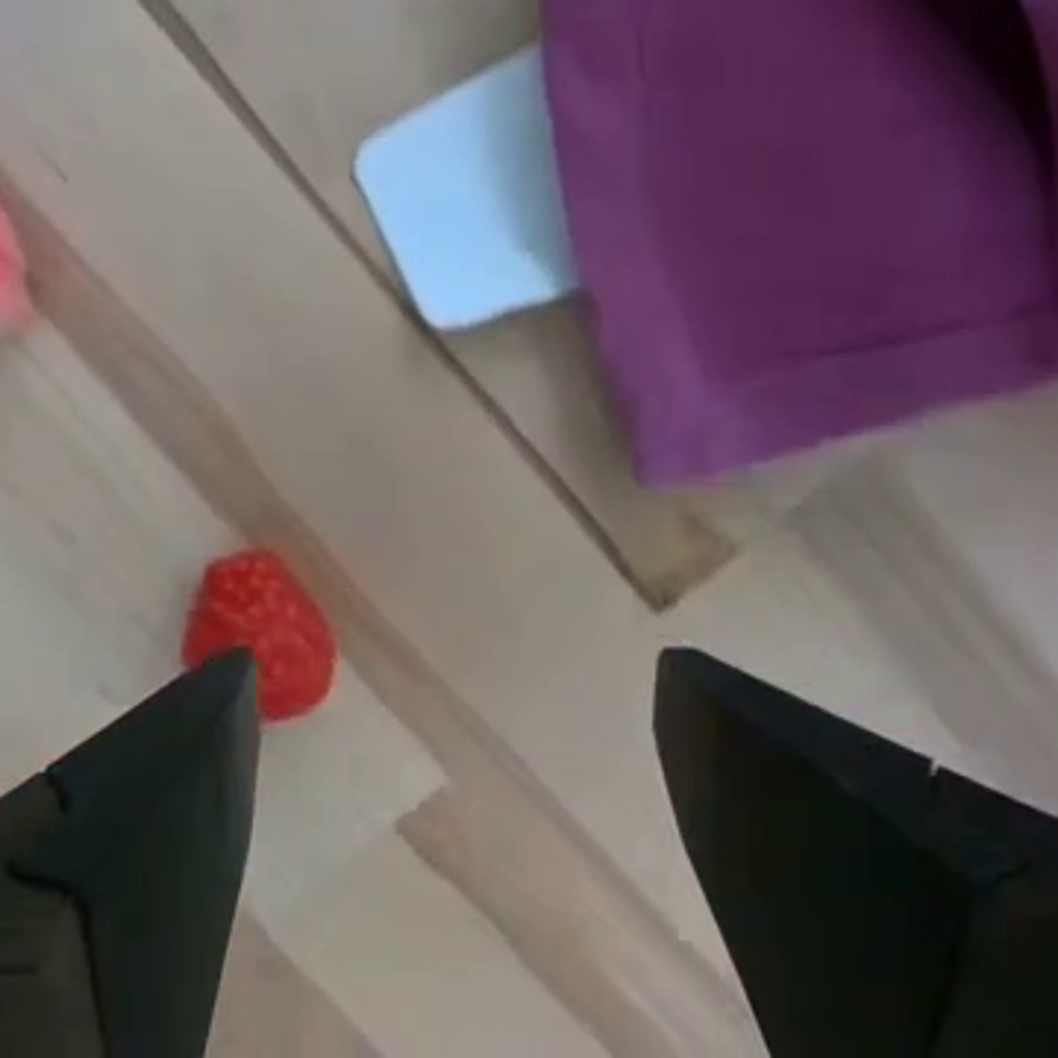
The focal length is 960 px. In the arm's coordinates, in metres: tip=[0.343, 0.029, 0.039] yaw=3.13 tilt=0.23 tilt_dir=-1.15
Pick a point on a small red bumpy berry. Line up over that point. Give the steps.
Small red bumpy berry: pixel (257, 612)
Spot straight below the gripper: (491, 598)
Offset right in the picture ≈ -0.035 m
Offset up in the picture ≈ 0.000 m
Picture right, in the arm's axes = (cos(yaw), sin(yaw)) = (cos(3.13), sin(3.13)) = (-1.000, 0.012)
Picture up, in the arm's axes = (-sin(yaw), cos(yaw)) = (-0.012, -1.000)
Move = offset right × picture right + offset up × picture up = -0.035 × (-1.000, 0.012) + 0.000 × (-0.012, -1.000) = (0.035, 0.000) m
New position = tip + move = (0.343, 0.029) + (0.035, 0.000) = (0.378, 0.029) m
Length of the move = √(0.035² + 0.000²) = 0.035 m
Lined up already (within 0.02 m)? 0.035 ≥ 0.02, so no
